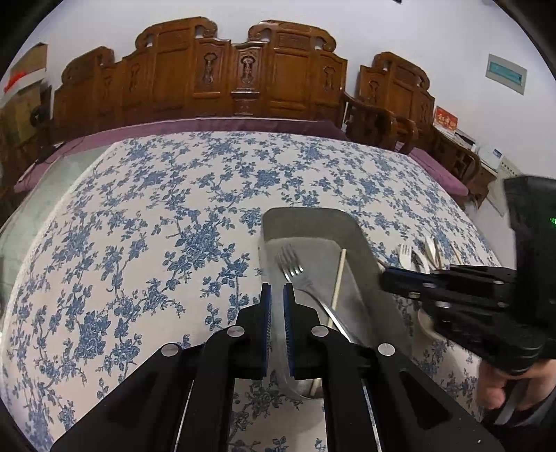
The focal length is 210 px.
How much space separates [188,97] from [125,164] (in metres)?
0.847

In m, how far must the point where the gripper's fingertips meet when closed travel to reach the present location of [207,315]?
0.117

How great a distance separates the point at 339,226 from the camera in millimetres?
282

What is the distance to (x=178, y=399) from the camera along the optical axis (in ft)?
0.164

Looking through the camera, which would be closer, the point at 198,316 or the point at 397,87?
the point at 198,316

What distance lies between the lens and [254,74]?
0.951 m

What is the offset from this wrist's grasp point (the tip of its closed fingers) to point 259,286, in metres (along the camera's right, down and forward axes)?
(-0.021, 0.023, 0.112)

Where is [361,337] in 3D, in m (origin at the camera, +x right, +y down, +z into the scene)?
(0.094, 0.113, 0.207)

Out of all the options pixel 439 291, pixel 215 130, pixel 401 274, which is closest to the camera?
pixel 439 291

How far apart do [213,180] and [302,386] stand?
35.7cm

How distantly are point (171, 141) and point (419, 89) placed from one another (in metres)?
1.664

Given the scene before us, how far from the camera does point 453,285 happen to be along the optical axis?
13.2cm

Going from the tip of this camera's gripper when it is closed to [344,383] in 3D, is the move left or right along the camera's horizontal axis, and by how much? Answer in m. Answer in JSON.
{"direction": "right", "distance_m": 0.021}

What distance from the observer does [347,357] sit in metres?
0.063

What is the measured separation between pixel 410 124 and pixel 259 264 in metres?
0.909

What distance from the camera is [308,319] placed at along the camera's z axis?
0.295ft

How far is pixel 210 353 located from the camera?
0.216 ft

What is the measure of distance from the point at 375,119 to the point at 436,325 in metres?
0.969

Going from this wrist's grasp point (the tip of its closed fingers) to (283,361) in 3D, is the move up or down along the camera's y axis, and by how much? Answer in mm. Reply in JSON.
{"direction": "down", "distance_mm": 87}

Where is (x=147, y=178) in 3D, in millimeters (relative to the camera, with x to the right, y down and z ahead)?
(-263, -116, 363)

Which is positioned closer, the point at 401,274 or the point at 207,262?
the point at 401,274

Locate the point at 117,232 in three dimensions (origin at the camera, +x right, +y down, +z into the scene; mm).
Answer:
(-248, -7, 263)

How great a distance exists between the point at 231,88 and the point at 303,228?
111.4 cm

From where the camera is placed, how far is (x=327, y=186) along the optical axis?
0.414 meters

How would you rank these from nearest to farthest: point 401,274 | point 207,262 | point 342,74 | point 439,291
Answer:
point 439,291
point 401,274
point 207,262
point 342,74

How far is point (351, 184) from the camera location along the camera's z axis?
0.437 m

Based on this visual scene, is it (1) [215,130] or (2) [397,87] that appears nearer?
(1) [215,130]
